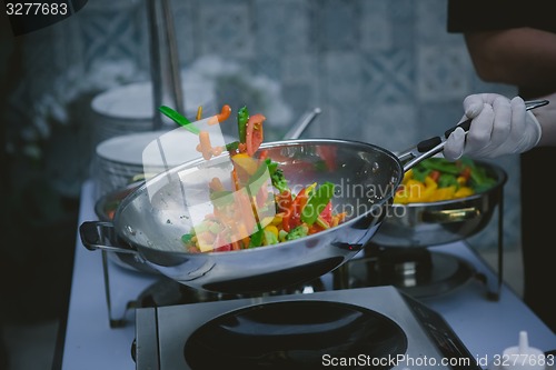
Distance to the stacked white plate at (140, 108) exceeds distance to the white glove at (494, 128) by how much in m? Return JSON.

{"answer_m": 0.72}

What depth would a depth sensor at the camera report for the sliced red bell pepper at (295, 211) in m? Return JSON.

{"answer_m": 1.52}

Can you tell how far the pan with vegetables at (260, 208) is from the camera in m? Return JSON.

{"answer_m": 1.48}

